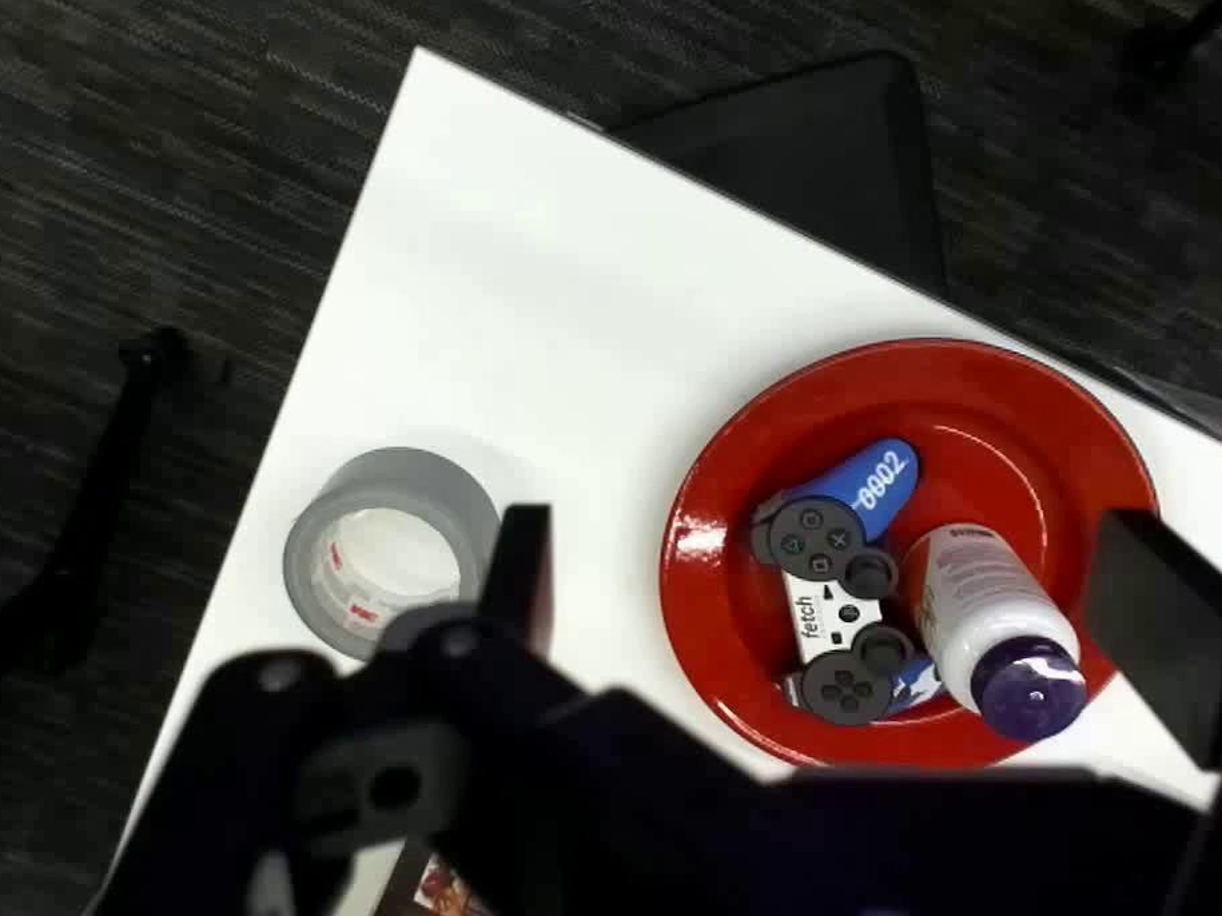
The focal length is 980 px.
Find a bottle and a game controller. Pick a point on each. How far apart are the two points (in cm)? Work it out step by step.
Bottle: pixel (1000, 640), depth ≈ 44.9 cm
Game controller: pixel (818, 526), depth ≈ 48.4 cm
Offset across the image ≈ 9.2 cm
Depth offset = 48.4 - 44.9 = 3.5 cm
Total distance = √(offset across the image² + depth offset²) = √(9.2² + 3.5²) = 9.8 cm
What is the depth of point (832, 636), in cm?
51.1
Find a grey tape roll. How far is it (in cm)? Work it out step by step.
Location: (402, 480)
Edges: (290, 597), (484, 491)
Apparent span = √((484 - 290)² + (597 - 491)²) = 221 px
True span ≈ 10.9 cm
Depth = focal length × true span / apparent span = 980 × 10.9 / 221 = 48.3 cm
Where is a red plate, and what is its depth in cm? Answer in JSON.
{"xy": [1031, 464], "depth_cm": 51.9}
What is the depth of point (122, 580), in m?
1.40
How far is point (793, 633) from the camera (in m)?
0.52
